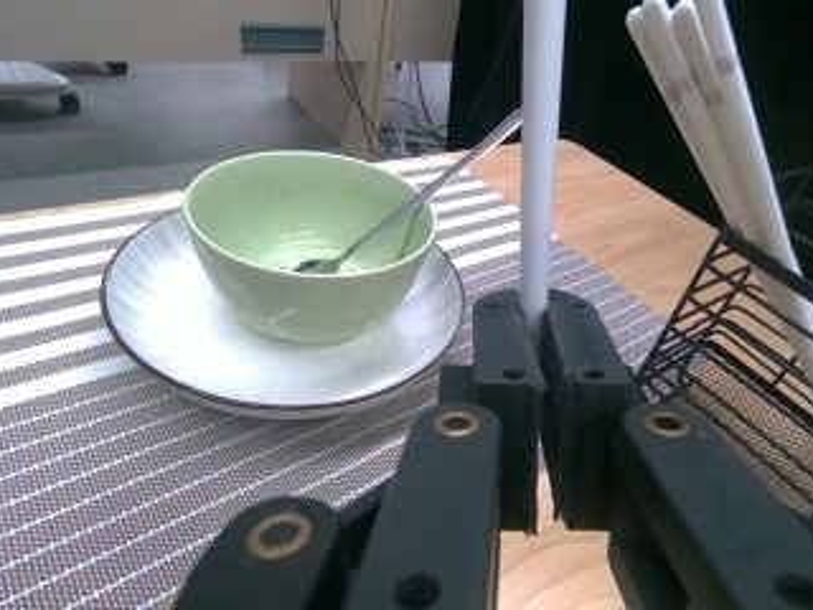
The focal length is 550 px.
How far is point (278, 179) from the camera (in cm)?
31.1
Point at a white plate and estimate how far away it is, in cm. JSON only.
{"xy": [257, 374], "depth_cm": 26.8}
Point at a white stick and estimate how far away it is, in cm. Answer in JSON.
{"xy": [542, 199], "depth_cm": 9.6}
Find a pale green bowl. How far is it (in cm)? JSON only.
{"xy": [280, 207], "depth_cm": 31.4}
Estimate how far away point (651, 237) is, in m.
0.48
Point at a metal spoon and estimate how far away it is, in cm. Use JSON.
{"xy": [504, 130], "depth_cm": 30.2}
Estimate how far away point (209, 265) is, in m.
0.24
